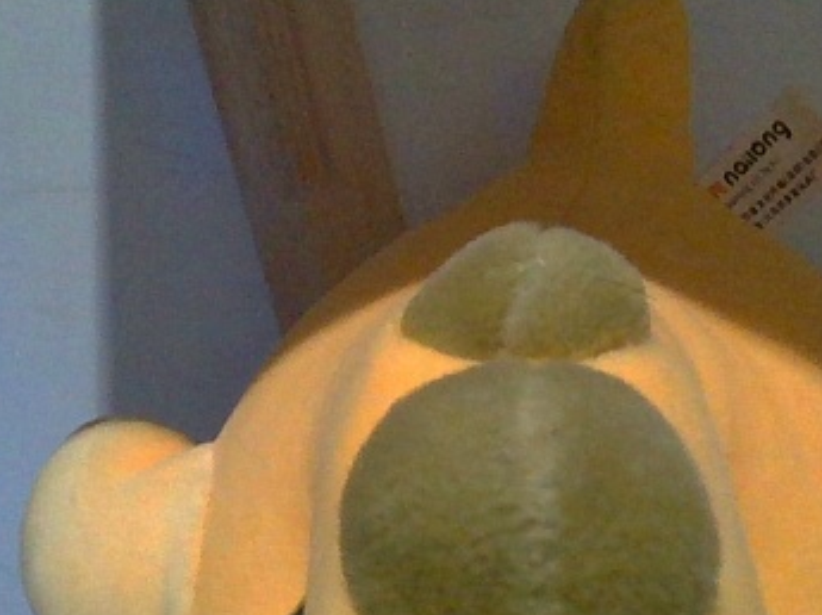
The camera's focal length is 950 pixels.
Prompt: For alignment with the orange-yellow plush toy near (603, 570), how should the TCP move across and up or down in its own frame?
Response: right by 5 mm and up by 27 mm

